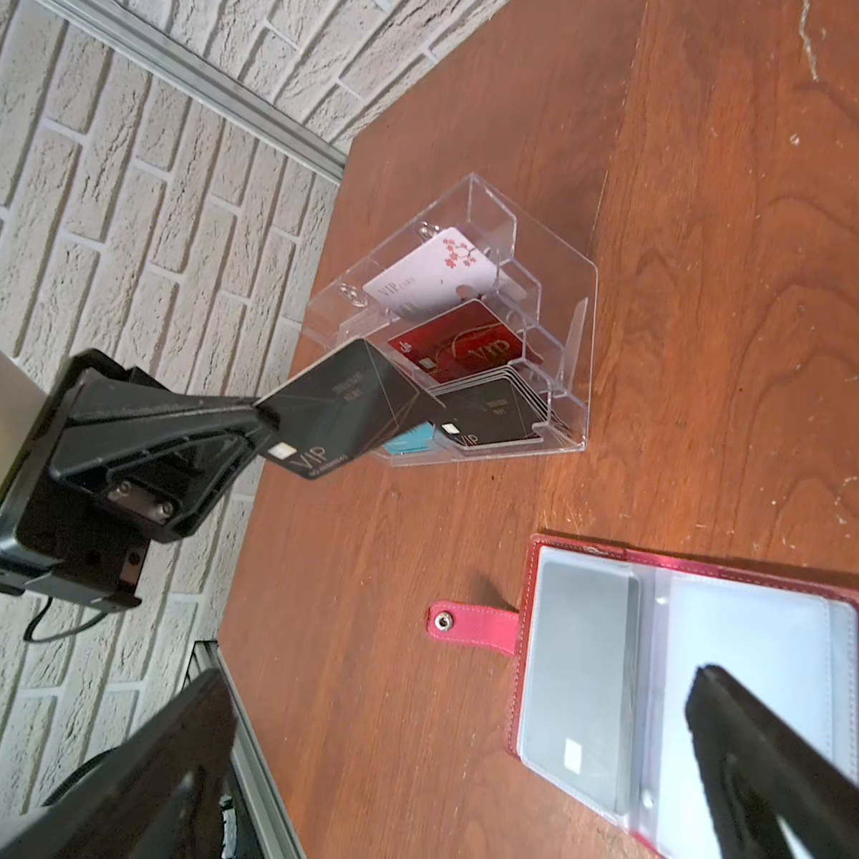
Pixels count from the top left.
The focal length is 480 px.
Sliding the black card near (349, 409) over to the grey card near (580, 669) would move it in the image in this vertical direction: down.
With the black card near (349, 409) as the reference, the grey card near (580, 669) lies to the right in the picture.
